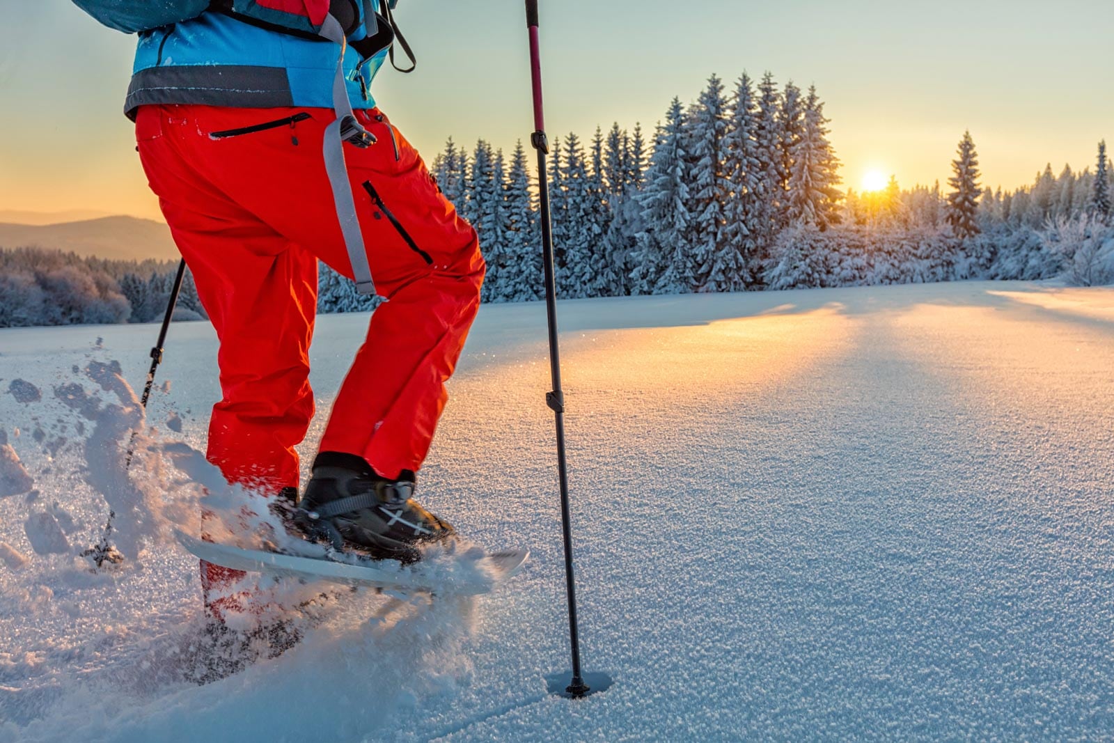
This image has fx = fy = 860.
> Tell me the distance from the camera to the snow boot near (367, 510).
1.61 m
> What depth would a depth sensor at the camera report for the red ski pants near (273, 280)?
1.76 m
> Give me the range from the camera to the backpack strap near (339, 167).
1.55 m
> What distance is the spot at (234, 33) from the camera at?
1.56 m
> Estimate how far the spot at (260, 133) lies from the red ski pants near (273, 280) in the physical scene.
0.32 m
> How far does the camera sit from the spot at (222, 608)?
1.61 m
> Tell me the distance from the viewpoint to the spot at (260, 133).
1.55 m
